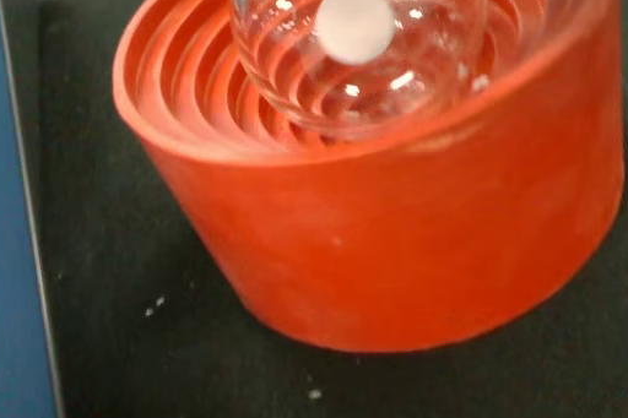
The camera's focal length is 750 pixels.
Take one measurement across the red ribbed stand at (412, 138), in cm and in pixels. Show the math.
Actual span ≈ 8.1 cm
Edges: (167, 182), (620, 102)
Span in pixels = sqrt((620 - 167)^2 + (182 - 102)^2) = 460 px
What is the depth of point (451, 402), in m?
0.13
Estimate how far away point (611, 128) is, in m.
0.13
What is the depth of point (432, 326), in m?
0.13
